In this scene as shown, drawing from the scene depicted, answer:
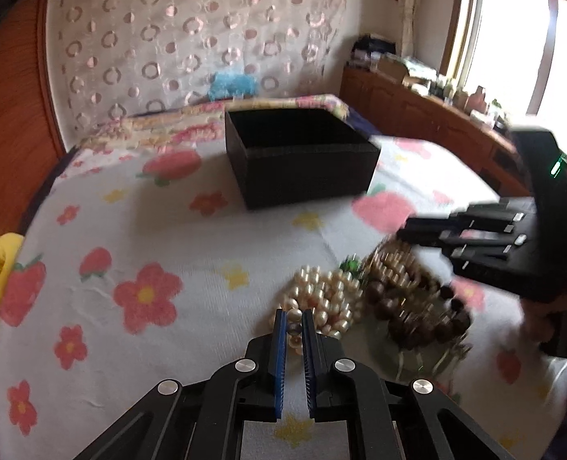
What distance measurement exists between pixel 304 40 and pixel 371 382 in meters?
2.227

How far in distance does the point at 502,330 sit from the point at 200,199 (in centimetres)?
30.6

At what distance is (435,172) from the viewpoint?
1.066 feet

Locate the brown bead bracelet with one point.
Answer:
(412, 320)

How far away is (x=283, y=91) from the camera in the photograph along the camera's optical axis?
6.216 ft

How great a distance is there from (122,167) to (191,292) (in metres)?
0.228

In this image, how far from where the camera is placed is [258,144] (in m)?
0.295

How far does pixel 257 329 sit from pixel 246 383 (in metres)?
0.076

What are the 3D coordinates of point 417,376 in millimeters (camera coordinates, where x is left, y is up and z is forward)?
(-84, -90, 120)

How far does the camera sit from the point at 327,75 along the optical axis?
189.1 centimetres

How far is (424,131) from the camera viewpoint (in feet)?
4.319

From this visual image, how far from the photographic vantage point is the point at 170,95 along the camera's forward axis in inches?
64.20

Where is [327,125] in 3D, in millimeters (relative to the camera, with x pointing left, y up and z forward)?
(-53, 130, 288)

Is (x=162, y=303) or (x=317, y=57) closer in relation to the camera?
(x=162, y=303)

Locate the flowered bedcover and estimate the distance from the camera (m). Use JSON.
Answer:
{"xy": [140, 230], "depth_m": 0.196}

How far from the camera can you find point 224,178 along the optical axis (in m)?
0.256

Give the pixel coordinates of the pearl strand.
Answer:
[323, 299]

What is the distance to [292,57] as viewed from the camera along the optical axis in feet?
5.585

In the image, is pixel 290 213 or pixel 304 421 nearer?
pixel 304 421

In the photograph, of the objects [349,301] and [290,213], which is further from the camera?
[290,213]
